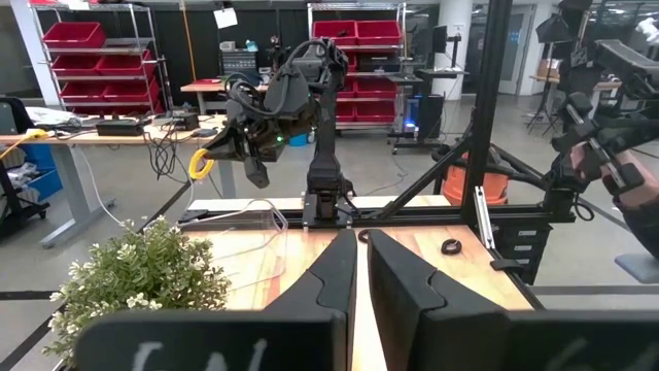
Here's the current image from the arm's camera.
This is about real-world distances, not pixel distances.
point [407, 30] to point [19, 53] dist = 16.8 feet
larger camera distance point [380, 77] or point [25, 253] = point [380, 77]
measured depth of point [159, 184] = 10.7 feet
depth of point [407, 30] = 14.2 feet
point [18, 218] camera range = 8.4 feet
straight-line distance point [18, 218] to point [70, 298] = 10.0 feet
point [70, 298] camera depth = 1.2 feet
point [19, 53] depth (from camera) = 14.3 feet
